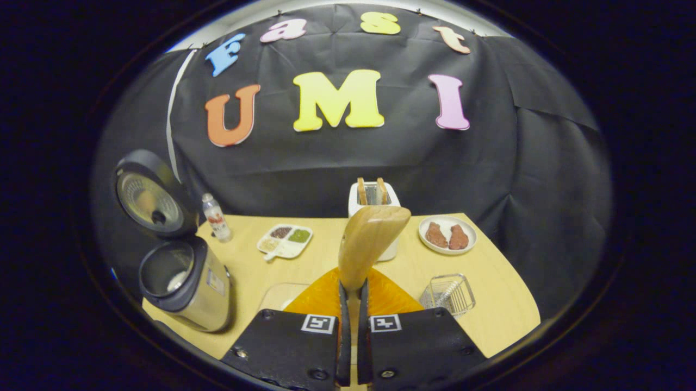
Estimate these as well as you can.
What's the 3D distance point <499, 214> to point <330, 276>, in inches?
around 42.9 in
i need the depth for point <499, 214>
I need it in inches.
around 29.3 in
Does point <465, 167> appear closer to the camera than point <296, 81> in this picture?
nope
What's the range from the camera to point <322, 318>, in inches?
around 2.5 in
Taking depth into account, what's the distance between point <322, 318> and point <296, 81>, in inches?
around 32.2 in
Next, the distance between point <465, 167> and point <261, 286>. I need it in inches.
around 36.1 in
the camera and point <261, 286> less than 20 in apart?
yep
